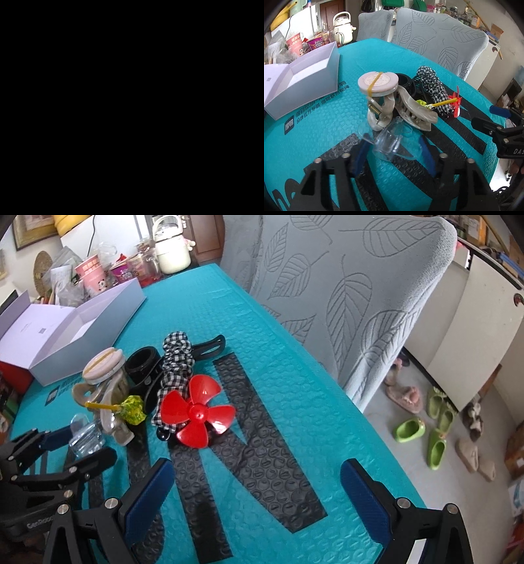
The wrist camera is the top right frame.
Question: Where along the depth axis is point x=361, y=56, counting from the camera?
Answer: About 0.265 metres

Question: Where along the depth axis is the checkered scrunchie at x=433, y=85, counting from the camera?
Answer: About 0.151 metres

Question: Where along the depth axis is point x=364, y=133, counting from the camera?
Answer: About 0.129 metres

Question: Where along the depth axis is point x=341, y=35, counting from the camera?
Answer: About 0.291 metres

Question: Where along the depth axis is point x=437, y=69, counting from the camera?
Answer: About 0.228 metres

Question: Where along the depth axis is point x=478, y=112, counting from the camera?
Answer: About 0.150 metres

